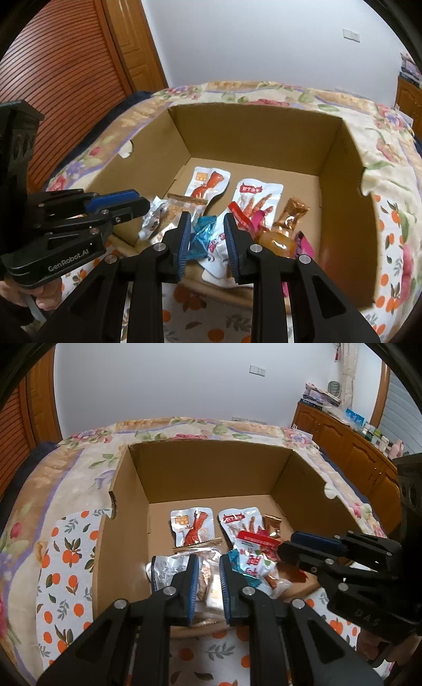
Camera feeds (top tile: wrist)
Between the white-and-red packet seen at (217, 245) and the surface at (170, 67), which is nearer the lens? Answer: The white-and-red packet seen at (217, 245), by the look of it.
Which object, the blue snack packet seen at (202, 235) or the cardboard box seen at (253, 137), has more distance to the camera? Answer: It's the cardboard box.
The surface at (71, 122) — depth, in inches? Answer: It's roughly 19.7 in from the lens.
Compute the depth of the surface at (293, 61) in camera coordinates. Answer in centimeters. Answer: The camera is 102.3 cm from the surface at (293, 61).
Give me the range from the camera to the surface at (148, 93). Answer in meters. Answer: Approximately 0.801 m.
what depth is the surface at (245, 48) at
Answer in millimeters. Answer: Maybe 1112 mm.
